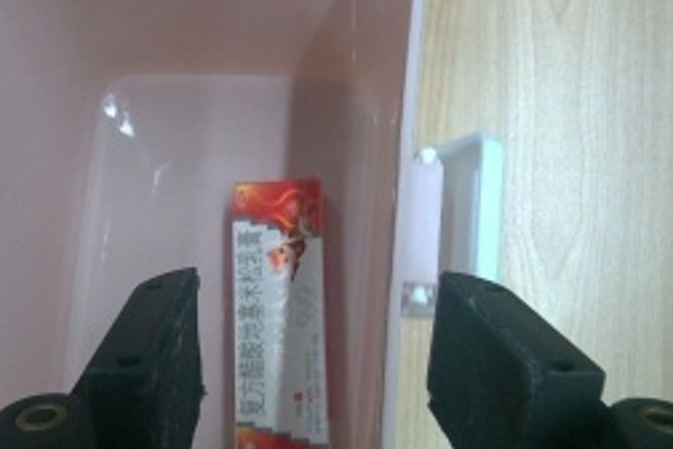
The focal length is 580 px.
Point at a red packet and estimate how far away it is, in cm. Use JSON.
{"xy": [279, 207], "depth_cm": 25.9}
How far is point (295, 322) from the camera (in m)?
0.252
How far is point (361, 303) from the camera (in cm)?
27.3
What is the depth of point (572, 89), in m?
0.274
